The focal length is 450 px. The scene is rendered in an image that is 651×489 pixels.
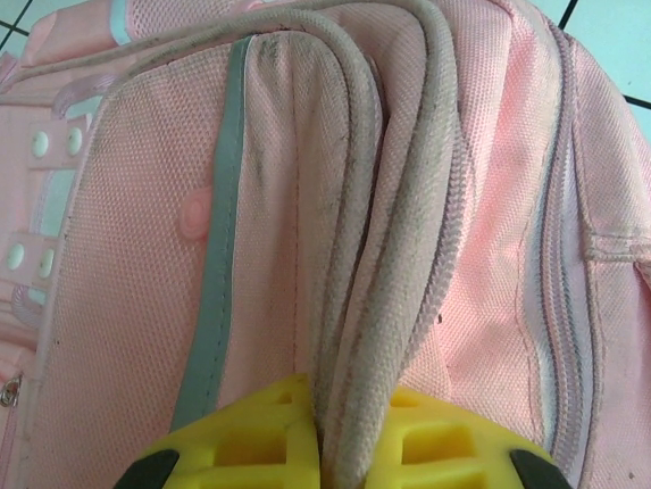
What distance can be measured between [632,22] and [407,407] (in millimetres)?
291

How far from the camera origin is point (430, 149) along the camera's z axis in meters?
0.07

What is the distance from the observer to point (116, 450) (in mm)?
119

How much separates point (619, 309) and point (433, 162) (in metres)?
0.09

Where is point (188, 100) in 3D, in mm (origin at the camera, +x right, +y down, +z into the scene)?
(-36, -38, 116)

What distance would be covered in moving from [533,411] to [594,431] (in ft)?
0.07

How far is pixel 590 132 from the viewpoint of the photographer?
0.393ft

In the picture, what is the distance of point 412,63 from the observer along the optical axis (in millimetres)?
81

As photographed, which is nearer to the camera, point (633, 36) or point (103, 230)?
point (103, 230)

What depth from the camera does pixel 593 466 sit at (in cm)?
11.8

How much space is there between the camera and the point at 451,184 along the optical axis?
73 mm

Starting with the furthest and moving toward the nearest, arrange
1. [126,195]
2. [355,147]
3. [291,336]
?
[126,195], [291,336], [355,147]

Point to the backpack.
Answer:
(303,191)

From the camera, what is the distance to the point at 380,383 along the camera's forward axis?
0.208 feet

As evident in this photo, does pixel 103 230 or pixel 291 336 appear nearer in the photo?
pixel 291 336

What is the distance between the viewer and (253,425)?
71 millimetres

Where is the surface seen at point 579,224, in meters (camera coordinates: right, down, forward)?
(0.068, -0.005, 0.120)

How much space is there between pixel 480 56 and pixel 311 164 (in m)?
0.04
